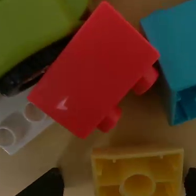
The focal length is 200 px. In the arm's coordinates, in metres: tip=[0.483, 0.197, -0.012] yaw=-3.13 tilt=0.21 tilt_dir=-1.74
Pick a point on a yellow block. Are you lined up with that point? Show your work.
Yellow block: at (138, 186)
Spot straight below the gripper: (123, 179)
Gap right in the image ≈ 0.005 m
Gap up in the image ≈ 0.007 m (measured parallel to the ground, though from here the point appears below the landing spot)
Image right, in the arm's axes = (cos(yaw), sin(yaw)) = (cos(-3.13), sin(-3.13)) = (-1.000, -0.012)
Image up, in the arm's axes = (-sin(yaw), cos(yaw)) = (0.012, -1.000)
Move = gap right × image right + gap up × image up = 0.005 × (-1.000, -0.012) + 0.007 × (0.012, -1.000) = (-0.005, -0.007) m
Target = tip + move = (0.483, 0.197) + (-0.005, -0.007) = (0.478, 0.190) m
Length of the move = √((-0.005)² + (-0.007)²) = 0.009 m
Lined up (within 0.02 m)? 0.009 < 0.02, so yes
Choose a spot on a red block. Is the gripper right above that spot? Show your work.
Red block: at (97, 70)
Spot straight below the gripper: (123, 179)
Gap right in the image ≈ -0.007 m
Gap up in the image ≈ 0.053 m
Image right, in the arm's axes = (cos(yaw), sin(yaw)) = (cos(-3.13), sin(-3.13)) = (-1.000, -0.012)
Image up, in the arm's axes = (-sin(yaw), cos(yaw)) = (0.012, -1.000)
Move = gap right × image right + gap up × image up = -0.007 × (-1.000, -0.012) + 0.053 × (0.012, -1.000) = (0.008, -0.053) m
Target = tip + move = (0.483, 0.197) + (0.008, -0.053) = (0.491, 0.144) m
Length of the move = √(0.008² + (-0.053)²) = 0.054 m
Lined up (within 0.02 m)? 0.054 ≥ 0.02, so no
